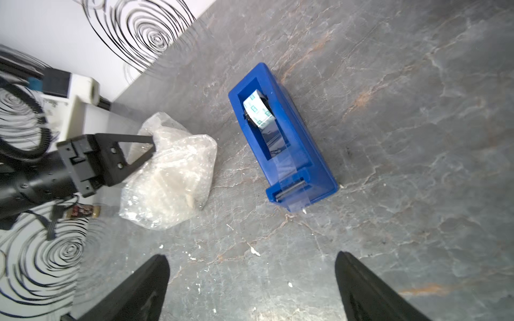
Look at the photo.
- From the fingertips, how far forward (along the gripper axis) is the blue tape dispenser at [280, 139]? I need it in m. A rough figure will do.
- About 0.12 meters.
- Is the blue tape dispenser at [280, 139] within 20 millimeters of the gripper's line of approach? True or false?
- False.
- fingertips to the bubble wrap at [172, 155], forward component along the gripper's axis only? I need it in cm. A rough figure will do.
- About 14 centimeters.
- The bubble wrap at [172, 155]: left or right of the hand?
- Left.
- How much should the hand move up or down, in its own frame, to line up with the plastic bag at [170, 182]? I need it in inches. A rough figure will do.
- 2 inches down.
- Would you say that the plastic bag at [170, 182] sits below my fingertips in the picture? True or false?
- False.
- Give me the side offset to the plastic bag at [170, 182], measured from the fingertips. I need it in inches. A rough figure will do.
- 5 inches to the left.
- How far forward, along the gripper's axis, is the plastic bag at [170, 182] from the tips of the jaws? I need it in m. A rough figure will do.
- About 0.15 meters.
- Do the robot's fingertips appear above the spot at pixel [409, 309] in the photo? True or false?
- True.
